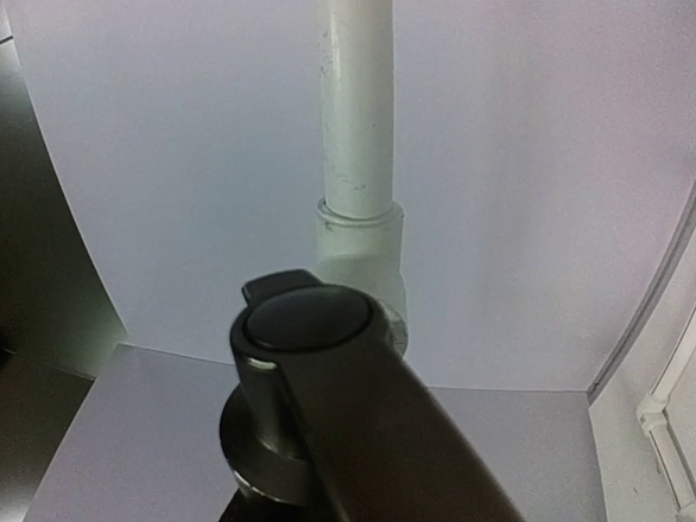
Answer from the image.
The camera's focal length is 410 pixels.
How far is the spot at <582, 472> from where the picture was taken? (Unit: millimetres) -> Maybe 552 mm.
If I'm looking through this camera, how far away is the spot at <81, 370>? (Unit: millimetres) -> 1049 mm.
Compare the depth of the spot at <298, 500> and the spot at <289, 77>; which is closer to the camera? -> The spot at <298, 500> is closer to the camera.
